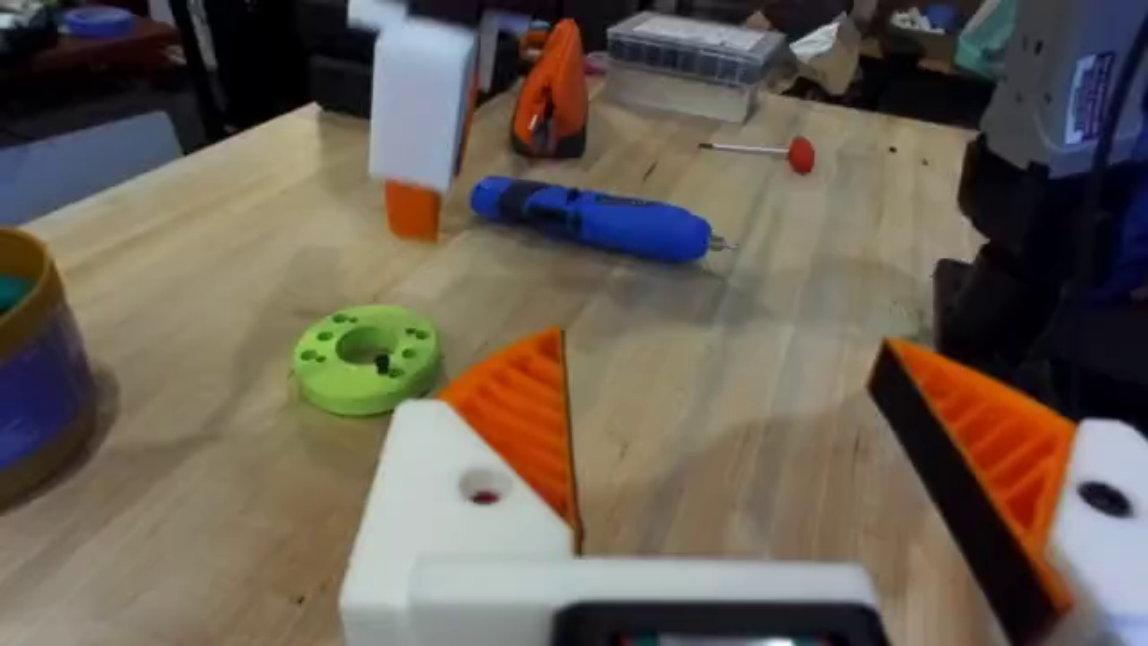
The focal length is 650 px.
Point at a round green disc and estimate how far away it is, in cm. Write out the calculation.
Pixel: (388, 359)
Endpoints: (294, 370), (439, 349)
Span in the image = sqrt((439 - 294)^2 + (370 - 349)^2) = 147 px
True span ≈ 8.5 cm
Distance = focal length * true span / span in the image = 650 * 8.5 / 147 = 37.6 cm
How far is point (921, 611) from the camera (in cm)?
30.8
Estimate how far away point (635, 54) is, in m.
0.808
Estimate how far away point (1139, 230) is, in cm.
36.0
